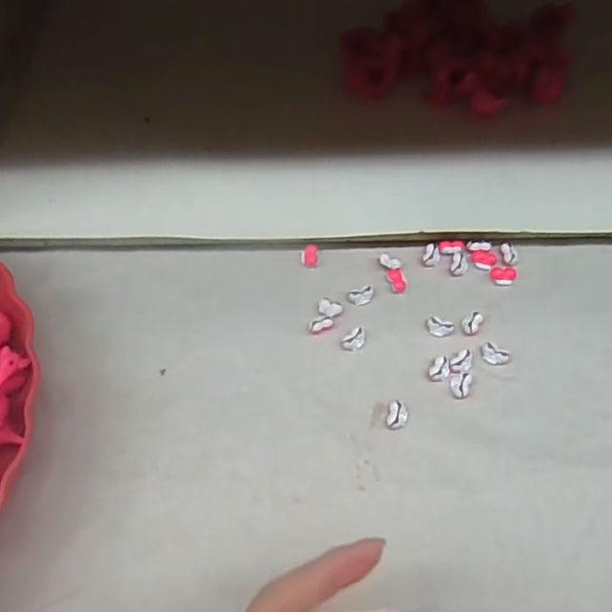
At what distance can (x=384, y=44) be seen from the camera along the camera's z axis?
1.322 feet

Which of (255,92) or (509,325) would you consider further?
(255,92)

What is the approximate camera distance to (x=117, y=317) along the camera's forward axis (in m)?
0.335

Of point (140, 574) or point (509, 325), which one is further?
point (509, 325)

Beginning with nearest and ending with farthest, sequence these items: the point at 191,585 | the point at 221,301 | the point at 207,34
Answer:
the point at 191,585 < the point at 221,301 < the point at 207,34

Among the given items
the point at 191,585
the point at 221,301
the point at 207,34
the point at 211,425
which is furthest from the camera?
the point at 207,34

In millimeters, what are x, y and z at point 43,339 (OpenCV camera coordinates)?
(-149, 19, 325)

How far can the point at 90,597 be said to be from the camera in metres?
0.259

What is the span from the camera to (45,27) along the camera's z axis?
45.4cm

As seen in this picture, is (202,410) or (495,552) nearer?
(495,552)

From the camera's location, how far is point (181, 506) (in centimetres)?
27.8

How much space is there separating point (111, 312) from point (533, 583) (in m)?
0.261

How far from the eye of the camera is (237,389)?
310mm

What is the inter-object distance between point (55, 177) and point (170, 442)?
222 mm

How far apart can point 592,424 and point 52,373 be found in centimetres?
28.9

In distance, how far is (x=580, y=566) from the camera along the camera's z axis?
0.259 m

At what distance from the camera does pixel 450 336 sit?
32.4 cm

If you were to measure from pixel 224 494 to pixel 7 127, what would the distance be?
0.309 meters

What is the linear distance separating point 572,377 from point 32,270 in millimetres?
317

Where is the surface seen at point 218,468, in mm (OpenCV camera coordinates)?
(-44, 82, 288)

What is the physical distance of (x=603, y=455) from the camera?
28.6 centimetres

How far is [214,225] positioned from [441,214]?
0.612 ft

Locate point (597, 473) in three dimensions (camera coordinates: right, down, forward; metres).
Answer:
(0.143, 0.082, 0.281)
